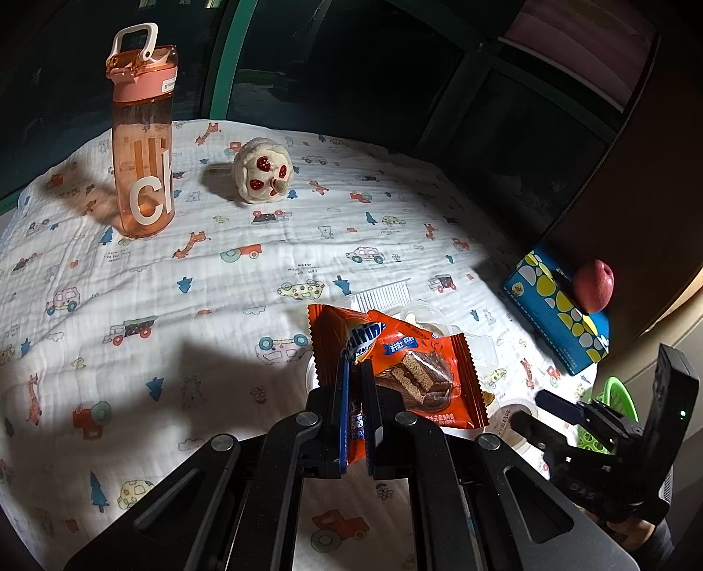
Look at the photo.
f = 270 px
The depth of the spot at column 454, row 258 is 42.9 cm.
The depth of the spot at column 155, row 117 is 15.9 cm.
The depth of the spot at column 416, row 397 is 13.4 cm.
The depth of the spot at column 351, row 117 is 53.8 cm.
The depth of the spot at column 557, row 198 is 48.4 cm.
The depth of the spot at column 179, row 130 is 32.5 cm.
